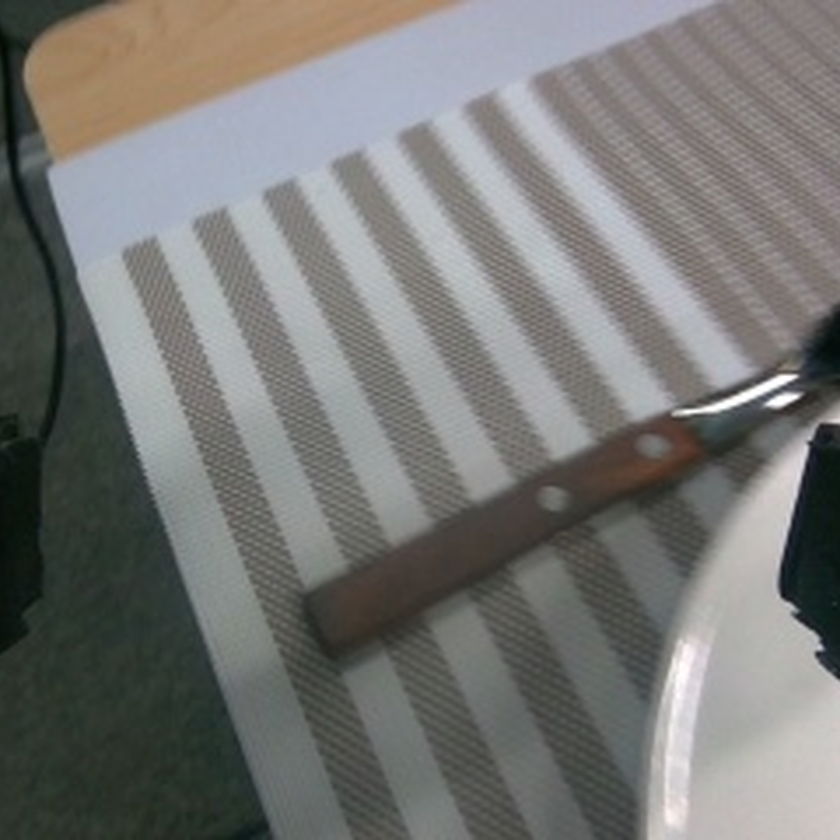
the handle near (369, 603) span	10 cm
the handle near (369, 603) camera depth	17 cm
depth of the plate near (785, 761)	13 cm
